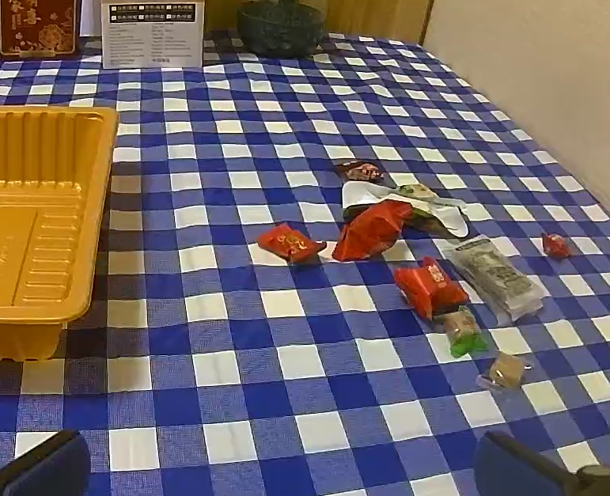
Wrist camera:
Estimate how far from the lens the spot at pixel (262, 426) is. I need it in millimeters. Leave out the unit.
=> 335
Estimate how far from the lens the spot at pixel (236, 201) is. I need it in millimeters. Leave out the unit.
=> 520
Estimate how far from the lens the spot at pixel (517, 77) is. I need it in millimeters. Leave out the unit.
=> 775
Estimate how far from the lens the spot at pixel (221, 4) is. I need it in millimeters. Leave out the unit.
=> 857
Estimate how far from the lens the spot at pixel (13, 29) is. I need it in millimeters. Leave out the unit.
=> 685
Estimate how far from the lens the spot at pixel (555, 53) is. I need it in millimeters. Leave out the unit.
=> 693
